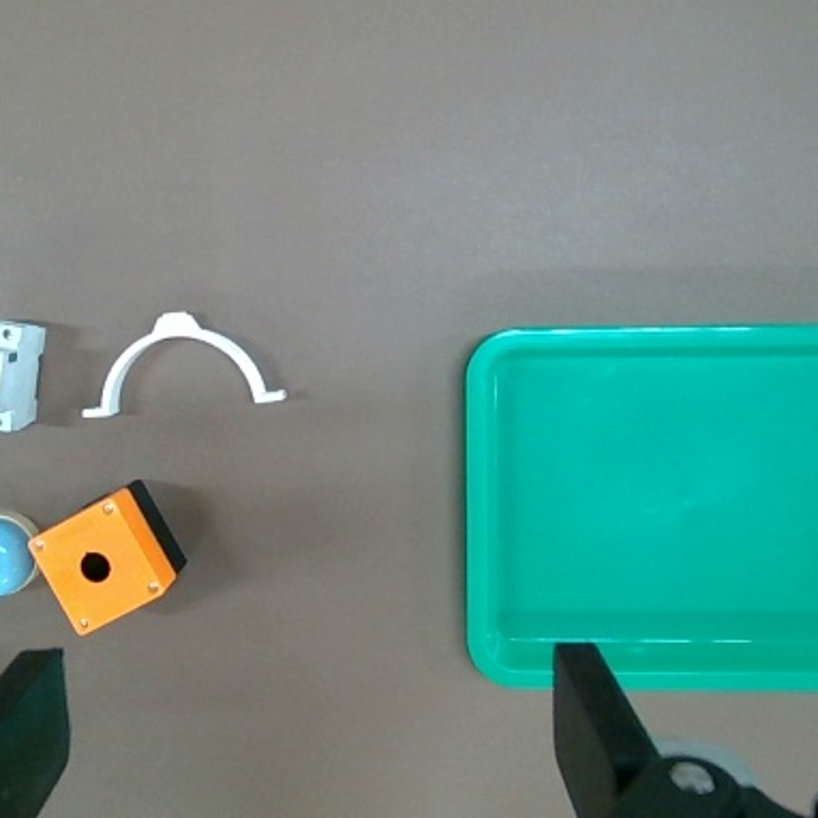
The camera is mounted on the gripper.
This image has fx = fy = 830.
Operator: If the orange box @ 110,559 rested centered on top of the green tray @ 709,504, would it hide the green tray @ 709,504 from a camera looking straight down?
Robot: No
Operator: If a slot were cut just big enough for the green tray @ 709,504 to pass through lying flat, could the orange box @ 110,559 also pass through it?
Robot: Yes
